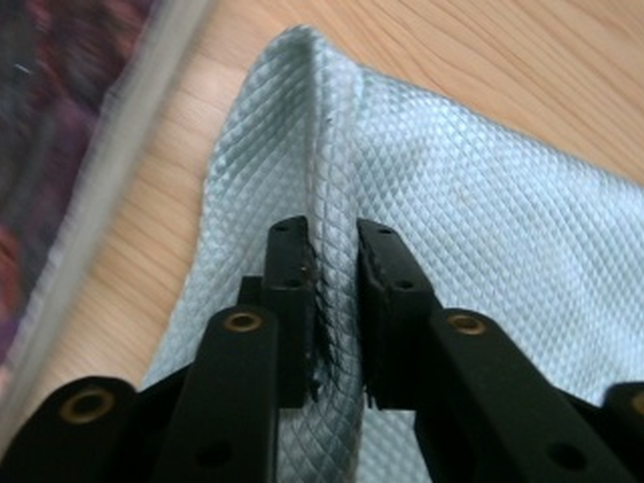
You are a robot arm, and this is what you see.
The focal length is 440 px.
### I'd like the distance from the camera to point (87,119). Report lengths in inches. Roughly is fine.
4in.

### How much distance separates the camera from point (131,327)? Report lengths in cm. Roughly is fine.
10cm.

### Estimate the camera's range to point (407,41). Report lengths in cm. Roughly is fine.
14cm.

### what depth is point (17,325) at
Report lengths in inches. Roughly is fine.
4in.

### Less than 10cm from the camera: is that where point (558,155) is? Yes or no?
No.

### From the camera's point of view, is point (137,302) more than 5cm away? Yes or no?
Yes.

